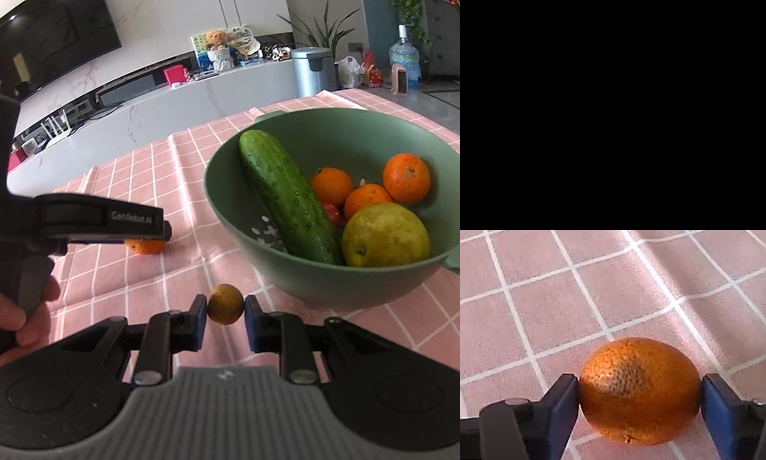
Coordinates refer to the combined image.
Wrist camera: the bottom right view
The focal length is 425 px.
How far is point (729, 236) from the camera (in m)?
0.263
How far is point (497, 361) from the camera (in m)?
0.191
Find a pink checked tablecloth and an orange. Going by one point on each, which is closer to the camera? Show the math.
Pink checked tablecloth: at (528, 254), depth: about 23.8 cm
Orange: at (640, 390), depth: about 13.9 cm
Comparison: 13.9 < 23.8
Answer: orange
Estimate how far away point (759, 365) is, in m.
0.201
